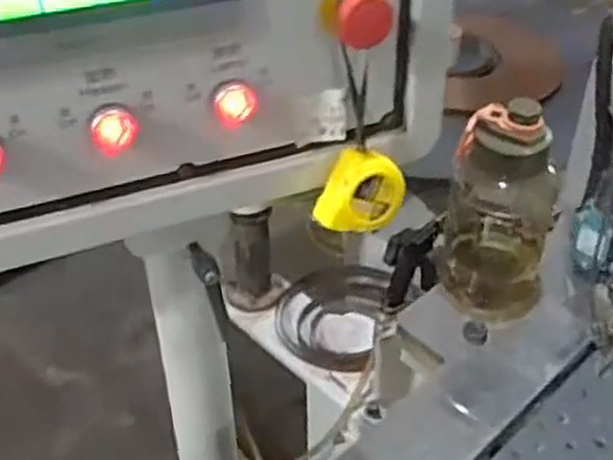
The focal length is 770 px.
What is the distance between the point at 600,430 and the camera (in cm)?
66.8

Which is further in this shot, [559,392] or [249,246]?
[249,246]

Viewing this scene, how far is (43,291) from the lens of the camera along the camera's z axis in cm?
202.0

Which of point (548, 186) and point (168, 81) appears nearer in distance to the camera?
point (168, 81)

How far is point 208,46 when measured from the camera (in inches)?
19.62

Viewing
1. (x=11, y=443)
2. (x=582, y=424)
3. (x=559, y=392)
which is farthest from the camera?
(x=11, y=443)

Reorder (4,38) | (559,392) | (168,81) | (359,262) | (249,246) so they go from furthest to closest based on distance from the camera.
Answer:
(359,262) → (249,246) → (559,392) → (168,81) → (4,38)

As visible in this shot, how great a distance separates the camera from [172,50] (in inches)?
19.45

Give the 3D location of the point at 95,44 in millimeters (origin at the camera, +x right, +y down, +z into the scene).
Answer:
(-128, -113, 475)

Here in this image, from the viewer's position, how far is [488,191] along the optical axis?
78.9cm

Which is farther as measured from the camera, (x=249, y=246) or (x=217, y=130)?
(x=249, y=246)

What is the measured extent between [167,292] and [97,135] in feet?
0.712

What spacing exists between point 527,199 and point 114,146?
17.74 inches

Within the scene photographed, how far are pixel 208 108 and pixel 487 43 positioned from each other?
0.947 meters

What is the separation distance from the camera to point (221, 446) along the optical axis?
0.815 meters

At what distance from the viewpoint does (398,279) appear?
1.053m

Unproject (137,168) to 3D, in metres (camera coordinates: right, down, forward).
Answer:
(-0.113, -0.042, 0.529)

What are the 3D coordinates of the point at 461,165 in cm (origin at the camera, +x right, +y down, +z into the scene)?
(15.9, -6.6, 78.1)

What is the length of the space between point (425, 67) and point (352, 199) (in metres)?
0.112

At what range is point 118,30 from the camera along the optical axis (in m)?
0.474

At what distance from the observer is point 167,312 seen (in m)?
0.688

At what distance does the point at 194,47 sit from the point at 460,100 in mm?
817

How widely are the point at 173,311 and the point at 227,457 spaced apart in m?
0.218
